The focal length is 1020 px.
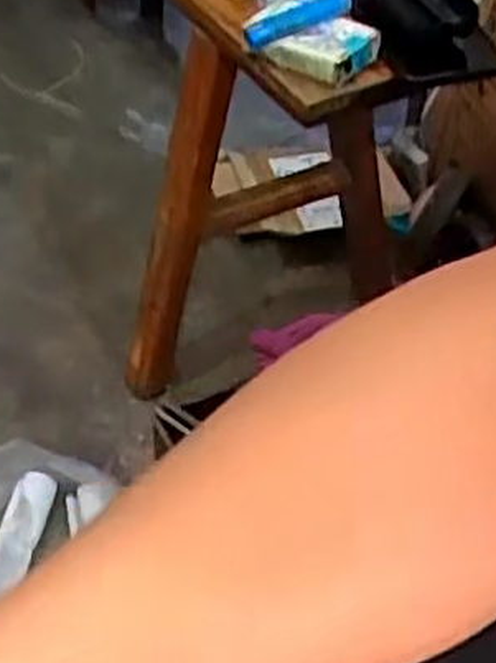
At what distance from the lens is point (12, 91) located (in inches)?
56.30

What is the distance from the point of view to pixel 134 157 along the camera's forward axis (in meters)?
1.345

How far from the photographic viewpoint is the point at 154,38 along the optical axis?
1469 millimetres

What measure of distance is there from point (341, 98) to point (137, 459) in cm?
39.4

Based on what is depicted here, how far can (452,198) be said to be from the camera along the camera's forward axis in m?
1.193

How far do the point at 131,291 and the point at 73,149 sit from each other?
29.5 cm

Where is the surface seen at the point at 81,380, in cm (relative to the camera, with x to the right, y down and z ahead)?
(-17.3, 5.1, 104.7)

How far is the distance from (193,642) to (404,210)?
1.024m

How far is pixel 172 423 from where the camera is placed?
85.5 centimetres

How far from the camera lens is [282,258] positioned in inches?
46.92

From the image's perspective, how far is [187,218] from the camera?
38.57 inches

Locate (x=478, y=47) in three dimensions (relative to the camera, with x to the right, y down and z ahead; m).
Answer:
(0.156, -0.193, 0.725)

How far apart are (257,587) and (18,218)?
1048 millimetres

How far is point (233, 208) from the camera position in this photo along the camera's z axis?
3.218 feet

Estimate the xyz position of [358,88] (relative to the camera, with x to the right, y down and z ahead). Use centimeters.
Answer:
(7.8, -17.3, 75.0)

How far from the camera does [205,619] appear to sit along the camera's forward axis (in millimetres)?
219
